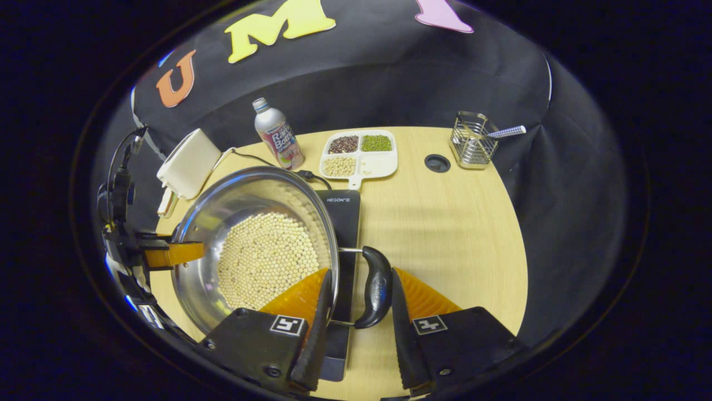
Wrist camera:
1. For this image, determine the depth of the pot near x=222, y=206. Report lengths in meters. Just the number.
0.221
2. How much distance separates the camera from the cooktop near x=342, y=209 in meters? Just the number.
0.252
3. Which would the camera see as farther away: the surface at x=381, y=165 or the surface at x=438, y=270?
surface at x=381, y=165
